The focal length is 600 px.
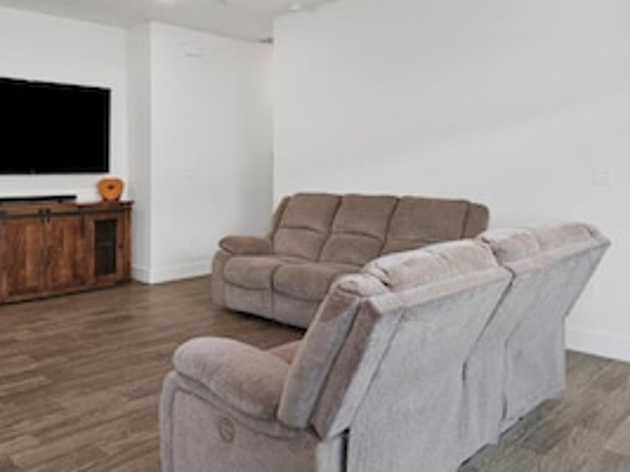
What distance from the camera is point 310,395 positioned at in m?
1.74

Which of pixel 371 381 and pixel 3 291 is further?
pixel 3 291

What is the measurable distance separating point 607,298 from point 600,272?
0.55ft

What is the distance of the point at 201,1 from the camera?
17.3ft

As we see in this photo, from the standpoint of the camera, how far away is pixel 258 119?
23.7 feet

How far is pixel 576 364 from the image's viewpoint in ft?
12.5

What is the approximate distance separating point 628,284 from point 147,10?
4.76 metres

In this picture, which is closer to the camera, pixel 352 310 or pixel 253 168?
pixel 352 310

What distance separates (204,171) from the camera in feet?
22.1

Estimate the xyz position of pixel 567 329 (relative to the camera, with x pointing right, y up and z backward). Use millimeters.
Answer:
(1713, -603, -4107)

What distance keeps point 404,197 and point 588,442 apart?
244 centimetres

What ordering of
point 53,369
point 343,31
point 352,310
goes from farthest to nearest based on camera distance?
point 343,31 → point 53,369 → point 352,310

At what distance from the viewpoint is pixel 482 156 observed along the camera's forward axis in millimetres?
4396

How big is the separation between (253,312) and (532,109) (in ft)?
8.49

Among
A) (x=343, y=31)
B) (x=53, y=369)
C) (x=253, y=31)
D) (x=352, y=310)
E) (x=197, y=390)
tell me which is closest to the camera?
(x=352, y=310)

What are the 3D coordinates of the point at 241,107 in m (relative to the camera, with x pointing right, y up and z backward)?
(-0.87, 1.57, -7.02)

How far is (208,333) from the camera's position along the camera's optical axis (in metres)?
4.38

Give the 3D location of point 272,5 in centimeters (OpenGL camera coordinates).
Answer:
(-40, 219, -543)

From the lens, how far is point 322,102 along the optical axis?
18.2 feet

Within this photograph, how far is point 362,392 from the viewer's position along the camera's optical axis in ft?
5.82

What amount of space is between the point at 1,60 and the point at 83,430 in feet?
13.7

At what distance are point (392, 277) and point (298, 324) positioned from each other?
9.34 feet

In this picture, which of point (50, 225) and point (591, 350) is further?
point (50, 225)
